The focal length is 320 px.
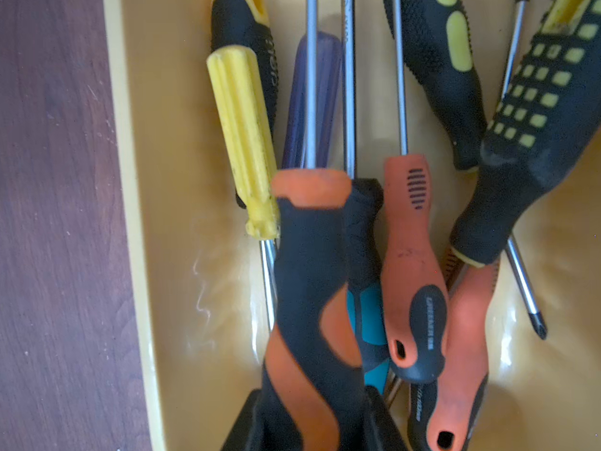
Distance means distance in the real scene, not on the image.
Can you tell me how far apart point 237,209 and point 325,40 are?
81mm

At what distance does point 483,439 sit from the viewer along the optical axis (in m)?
0.147

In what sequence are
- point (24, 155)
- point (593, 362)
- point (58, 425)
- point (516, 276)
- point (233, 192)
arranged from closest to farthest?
point (593, 362) < point (516, 276) < point (233, 192) < point (24, 155) < point (58, 425)

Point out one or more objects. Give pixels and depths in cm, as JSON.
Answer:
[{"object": "orange-and-black screwdriver", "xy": [306, 290], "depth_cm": 7.4}]

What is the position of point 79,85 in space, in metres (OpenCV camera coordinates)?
(-0.115, -0.068, 0.172)

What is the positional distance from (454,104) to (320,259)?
0.085 meters

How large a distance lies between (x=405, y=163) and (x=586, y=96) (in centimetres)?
5.3

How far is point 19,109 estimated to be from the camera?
18.0 centimetres

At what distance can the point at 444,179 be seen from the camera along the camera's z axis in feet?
0.472

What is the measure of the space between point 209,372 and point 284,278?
0.291 ft

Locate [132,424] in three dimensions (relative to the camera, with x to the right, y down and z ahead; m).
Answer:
(-0.105, 0.116, 0.207)

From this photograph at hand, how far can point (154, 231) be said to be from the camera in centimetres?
11.1

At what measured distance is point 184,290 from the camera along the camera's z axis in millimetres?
127

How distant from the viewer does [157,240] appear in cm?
11.2

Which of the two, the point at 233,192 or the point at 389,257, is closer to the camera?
the point at 389,257

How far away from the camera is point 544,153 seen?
3.63 inches

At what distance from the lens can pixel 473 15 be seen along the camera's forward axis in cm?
13.2

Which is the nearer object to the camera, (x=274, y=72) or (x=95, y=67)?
(x=274, y=72)
